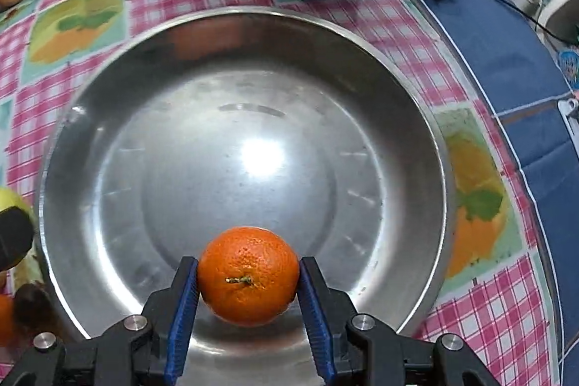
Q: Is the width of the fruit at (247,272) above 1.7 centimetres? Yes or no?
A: Yes.
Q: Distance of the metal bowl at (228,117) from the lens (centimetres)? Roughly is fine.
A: 19
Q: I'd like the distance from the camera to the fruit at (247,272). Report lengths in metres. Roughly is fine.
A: 0.10
